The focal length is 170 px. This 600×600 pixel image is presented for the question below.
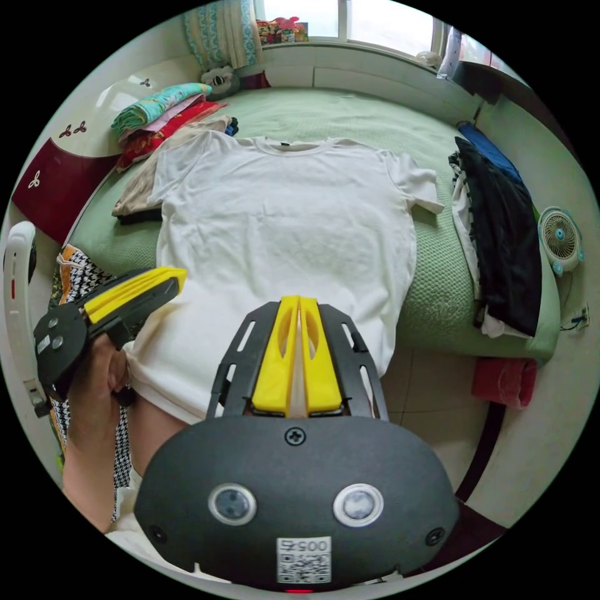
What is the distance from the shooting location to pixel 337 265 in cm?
22.8

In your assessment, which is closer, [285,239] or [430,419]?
[285,239]

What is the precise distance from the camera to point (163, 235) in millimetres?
275

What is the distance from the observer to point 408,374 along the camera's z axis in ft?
1.832

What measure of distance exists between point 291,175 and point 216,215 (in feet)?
0.531

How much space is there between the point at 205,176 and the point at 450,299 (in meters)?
0.513

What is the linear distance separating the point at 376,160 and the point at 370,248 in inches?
10.10

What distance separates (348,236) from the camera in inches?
9.29

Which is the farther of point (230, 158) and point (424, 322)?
point (230, 158)

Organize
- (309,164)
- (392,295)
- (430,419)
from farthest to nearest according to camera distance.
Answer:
(430,419)
(309,164)
(392,295)

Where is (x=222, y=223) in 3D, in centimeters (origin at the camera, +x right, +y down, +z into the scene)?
(-12.8, -13.7, 26.6)

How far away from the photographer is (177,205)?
0.863ft

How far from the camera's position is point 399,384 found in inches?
21.83

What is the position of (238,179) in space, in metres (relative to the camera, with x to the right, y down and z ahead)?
(-0.120, -0.251, 0.292)

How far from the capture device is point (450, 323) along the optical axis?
21.5cm

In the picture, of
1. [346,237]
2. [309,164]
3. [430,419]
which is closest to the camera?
[346,237]

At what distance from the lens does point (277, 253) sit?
243 mm

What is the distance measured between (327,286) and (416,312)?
0.460 ft

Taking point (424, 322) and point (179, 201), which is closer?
point (424, 322)

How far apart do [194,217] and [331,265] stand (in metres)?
0.269

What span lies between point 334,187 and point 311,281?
19.0 centimetres

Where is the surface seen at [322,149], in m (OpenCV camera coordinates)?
(0.057, -0.350, 0.307)

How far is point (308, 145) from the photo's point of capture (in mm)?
308
